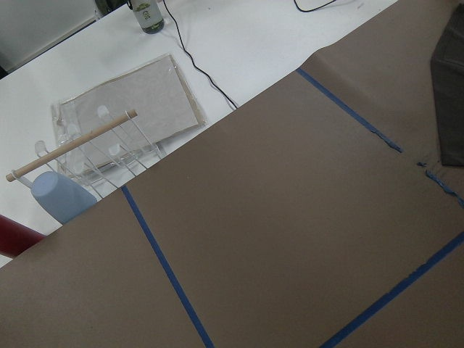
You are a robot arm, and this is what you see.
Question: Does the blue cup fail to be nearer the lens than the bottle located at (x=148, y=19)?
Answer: no

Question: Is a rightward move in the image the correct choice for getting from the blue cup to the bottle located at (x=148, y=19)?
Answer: yes

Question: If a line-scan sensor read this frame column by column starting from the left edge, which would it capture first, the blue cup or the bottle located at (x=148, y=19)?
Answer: the blue cup

